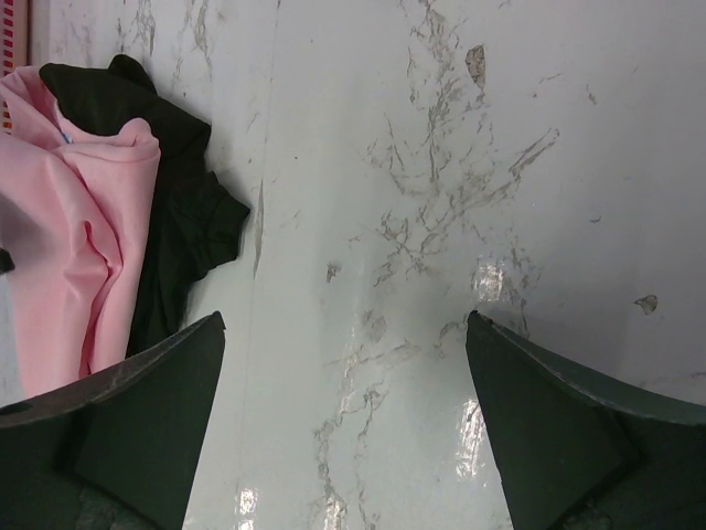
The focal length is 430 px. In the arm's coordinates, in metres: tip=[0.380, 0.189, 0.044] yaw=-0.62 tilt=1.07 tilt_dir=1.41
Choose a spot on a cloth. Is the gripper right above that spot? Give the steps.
Cloth: at (77, 198)
Spot straight below the gripper: (396, 320)
Error right in the picture: about -0.177 m
Error up in the picture: about 0.064 m
Picture right, in the arm's axes = (cos(yaw), sin(yaw)) = (cos(-0.62), sin(-0.62)) = (0.814, -0.581)
Picture up, in the arm's axes = (-sin(yaw), cos(yaw)) = (0.581, 0.814)
Move = error right * picture right + error up * picture up = -0.177 * (0.814, -0.581) + 0.064 * (0.581, 0.814) = (-0.107, 0.155) m
New position = tip + move = (0.380, 0.189) + (-0.107, 0.155) = (0.273, 0.344) m
Length of the move = sqrt((-0.107)^2 + 0.155^2) = 0.188 m
Lined up (within 0.02 m)? 0.188 >= 0.02, so no
